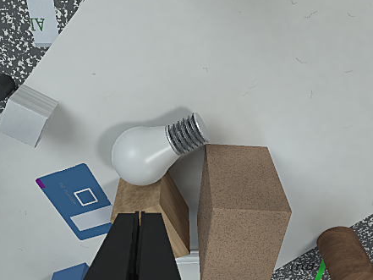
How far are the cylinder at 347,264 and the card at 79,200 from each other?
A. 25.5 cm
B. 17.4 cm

A

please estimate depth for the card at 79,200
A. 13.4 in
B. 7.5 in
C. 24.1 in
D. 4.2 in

A

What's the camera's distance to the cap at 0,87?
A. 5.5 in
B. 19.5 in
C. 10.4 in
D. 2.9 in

C

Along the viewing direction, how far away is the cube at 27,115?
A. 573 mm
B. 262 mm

B

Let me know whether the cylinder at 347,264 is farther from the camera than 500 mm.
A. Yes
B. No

B

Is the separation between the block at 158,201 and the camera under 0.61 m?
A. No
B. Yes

B

